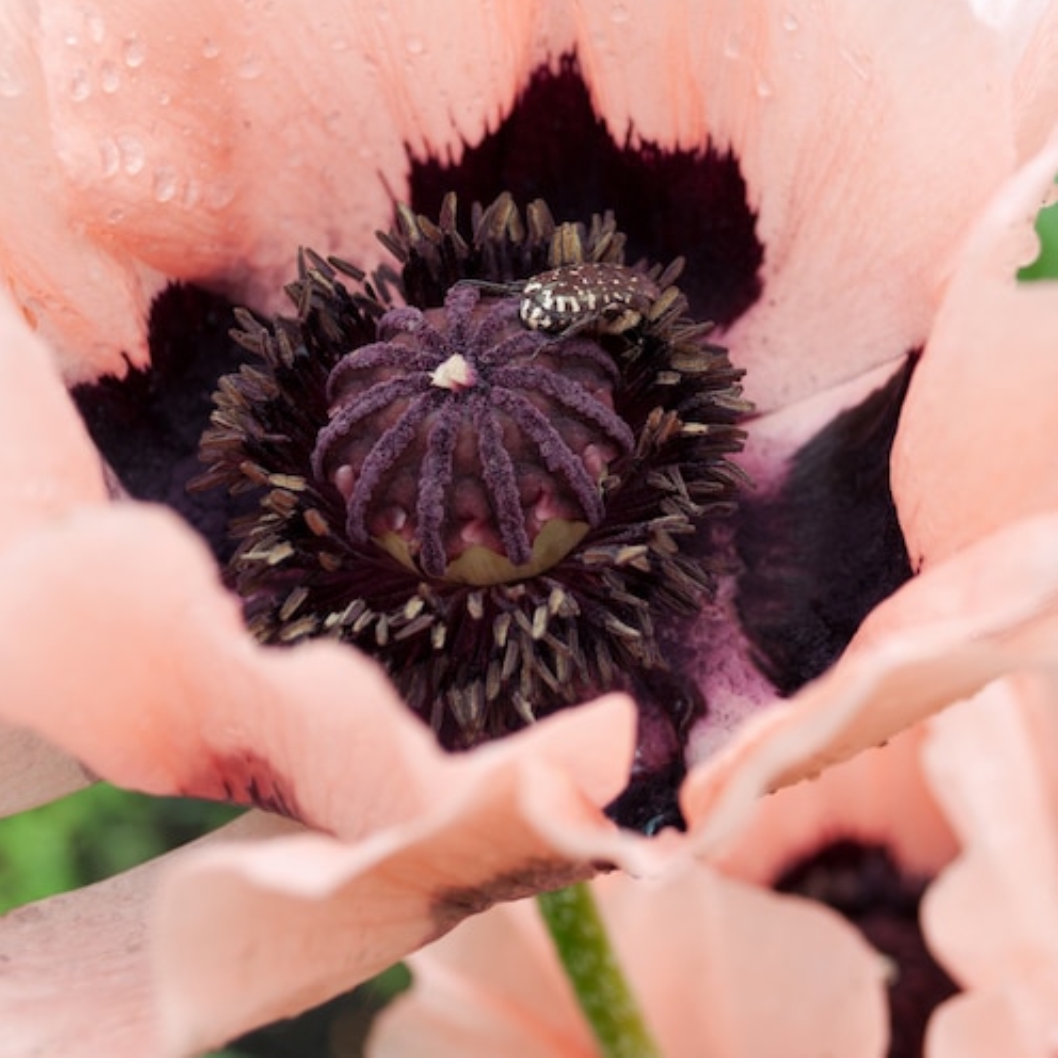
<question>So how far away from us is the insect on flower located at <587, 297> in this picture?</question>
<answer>28.7 cm</answer>
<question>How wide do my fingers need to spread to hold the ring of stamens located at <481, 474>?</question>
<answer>4.5 cm</answer>
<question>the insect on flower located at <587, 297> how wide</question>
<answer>0.5 cm</answer>
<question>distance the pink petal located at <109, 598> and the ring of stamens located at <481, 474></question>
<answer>6.3 cm</answer>
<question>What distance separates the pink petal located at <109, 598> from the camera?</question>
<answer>22.5 cm</answer>
